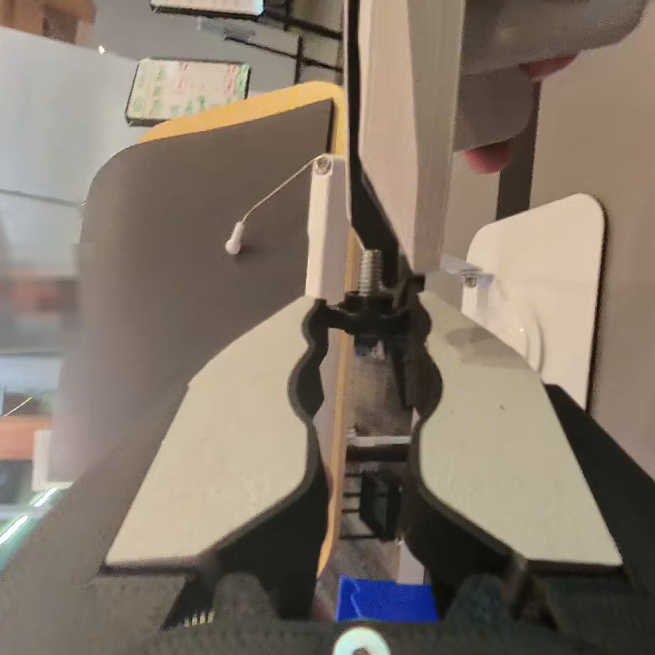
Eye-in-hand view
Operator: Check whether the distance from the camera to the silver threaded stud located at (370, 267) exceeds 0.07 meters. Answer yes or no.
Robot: yes
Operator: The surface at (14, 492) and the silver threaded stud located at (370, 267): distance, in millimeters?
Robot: 4548
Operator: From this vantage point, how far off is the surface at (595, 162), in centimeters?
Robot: 29.9
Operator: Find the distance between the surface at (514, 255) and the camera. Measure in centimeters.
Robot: 37.0
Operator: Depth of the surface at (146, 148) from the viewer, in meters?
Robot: 0.411
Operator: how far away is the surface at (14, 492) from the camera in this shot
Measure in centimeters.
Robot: 376.2
